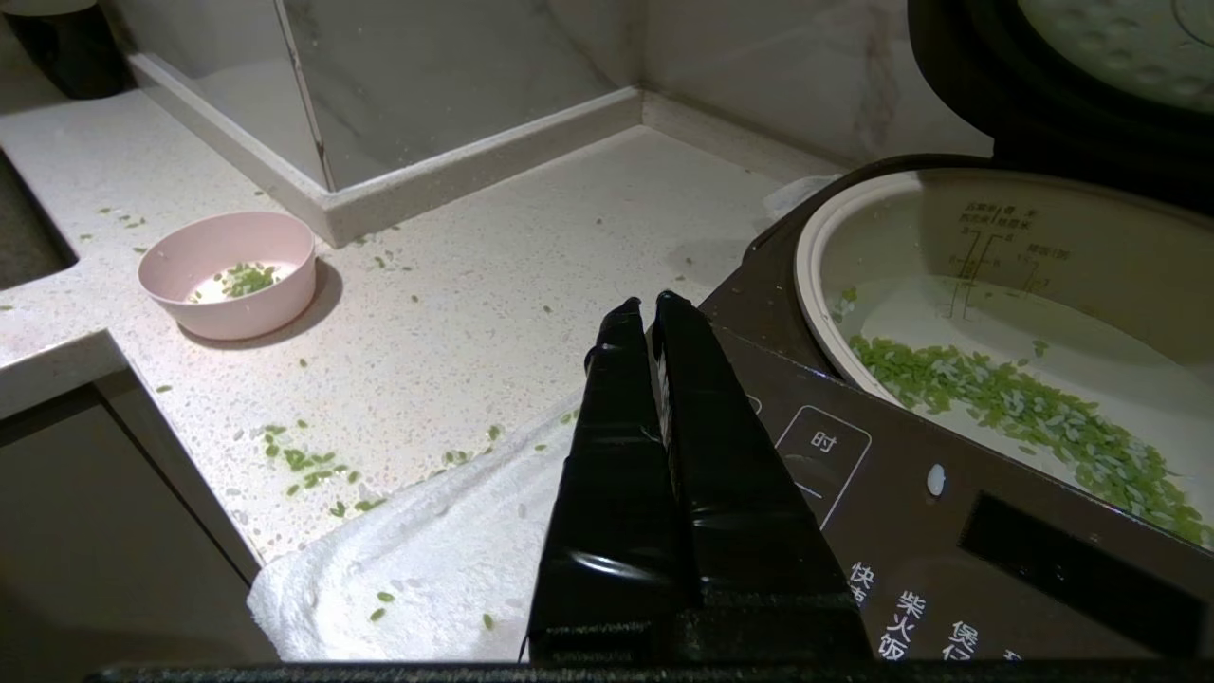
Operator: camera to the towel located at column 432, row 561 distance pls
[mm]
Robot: 324
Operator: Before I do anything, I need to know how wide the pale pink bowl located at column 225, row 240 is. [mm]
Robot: 117
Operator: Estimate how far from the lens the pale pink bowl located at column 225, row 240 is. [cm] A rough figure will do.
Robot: 49
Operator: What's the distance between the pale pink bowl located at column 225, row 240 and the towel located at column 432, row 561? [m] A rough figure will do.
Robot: 0.34
